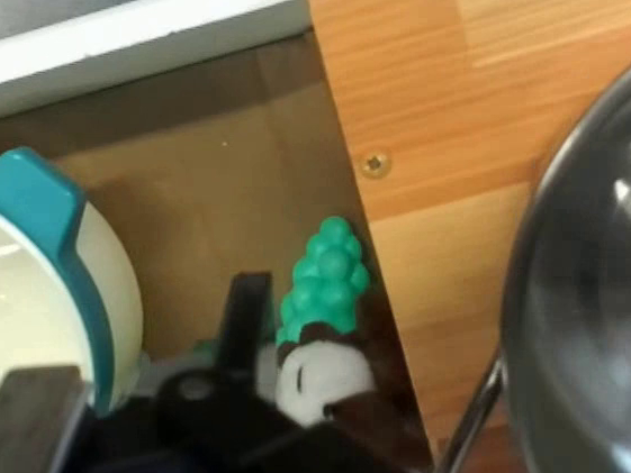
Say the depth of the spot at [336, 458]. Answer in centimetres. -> 9.7 centimetres
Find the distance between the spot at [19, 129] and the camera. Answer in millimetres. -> 312 millimetres
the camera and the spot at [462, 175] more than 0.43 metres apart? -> No
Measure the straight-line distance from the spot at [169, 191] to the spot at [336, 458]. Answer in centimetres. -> 22.3 centimetres
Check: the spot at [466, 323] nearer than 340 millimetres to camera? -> Yes
